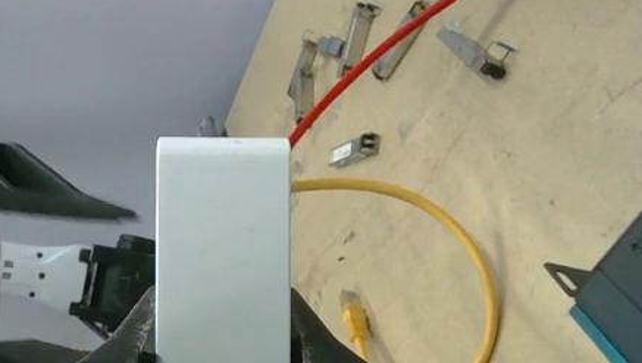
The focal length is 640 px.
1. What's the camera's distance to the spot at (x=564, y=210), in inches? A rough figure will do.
Around 12 in.
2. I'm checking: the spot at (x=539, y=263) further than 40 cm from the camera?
Nope.
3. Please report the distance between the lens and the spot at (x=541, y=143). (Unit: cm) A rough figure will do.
Around 34 cm.
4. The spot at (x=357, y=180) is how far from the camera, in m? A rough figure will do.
Around 0.47 m.
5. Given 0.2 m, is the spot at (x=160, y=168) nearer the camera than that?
Yep.
